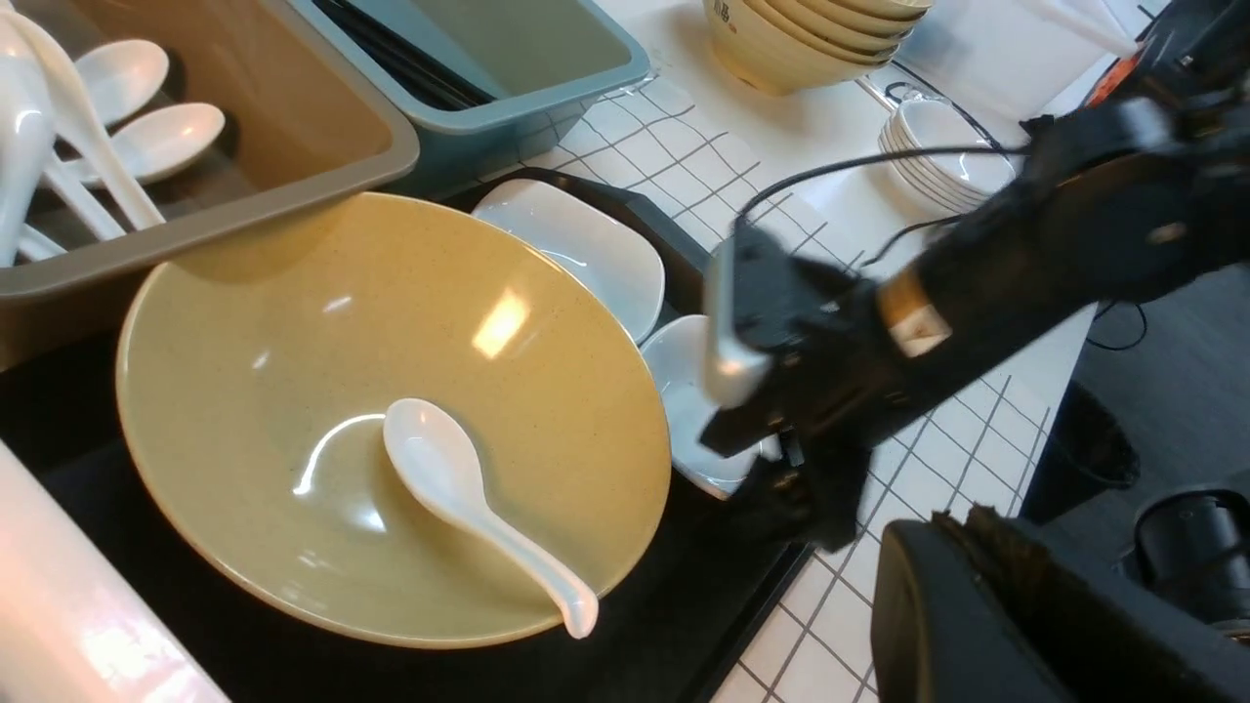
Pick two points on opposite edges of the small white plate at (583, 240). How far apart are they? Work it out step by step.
True size ≈ 12.6 cm
Edges: (503, 184), (660, 306)
Size in pixels = √((660 − 503)² + (306 − 184)²) = 199 px
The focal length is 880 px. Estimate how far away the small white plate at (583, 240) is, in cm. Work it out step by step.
Distance = focal length × true size / size in pixels = 880 × 12.6 / 199 = 55.7 cm
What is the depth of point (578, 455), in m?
0.408
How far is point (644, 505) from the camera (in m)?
0.370
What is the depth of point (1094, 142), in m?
0.301
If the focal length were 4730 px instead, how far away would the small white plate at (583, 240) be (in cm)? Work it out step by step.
Distance = focal length × true size / size in pixels = 4730 × 12.6 / 199 = 299.5 cm
